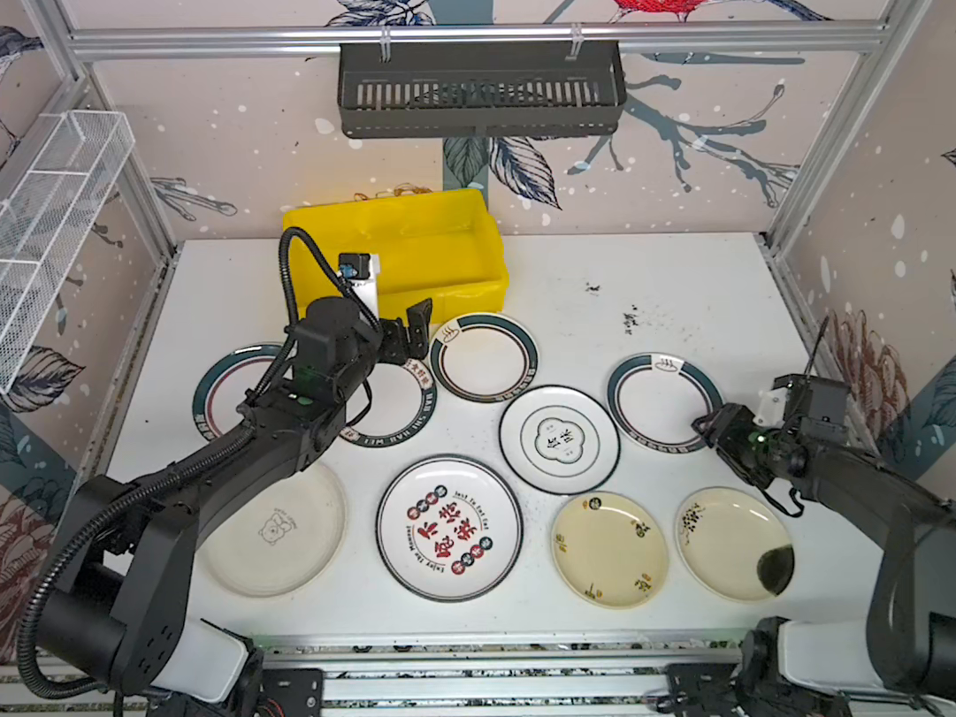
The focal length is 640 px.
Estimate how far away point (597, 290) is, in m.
1.178
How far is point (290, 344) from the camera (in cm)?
67.8
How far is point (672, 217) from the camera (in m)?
1.251
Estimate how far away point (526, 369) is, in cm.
104.8
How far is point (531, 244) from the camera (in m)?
1.253
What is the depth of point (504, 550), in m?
0.855
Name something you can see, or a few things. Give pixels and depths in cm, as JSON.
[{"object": "white plate red characters", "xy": [449, 528], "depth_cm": 88.0}]
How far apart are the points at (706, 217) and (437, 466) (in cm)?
73.8
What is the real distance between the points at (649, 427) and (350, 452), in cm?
45.4
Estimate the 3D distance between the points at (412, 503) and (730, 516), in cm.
44.1
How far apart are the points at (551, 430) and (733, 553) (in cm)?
28.8
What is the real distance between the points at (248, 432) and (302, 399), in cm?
9.3
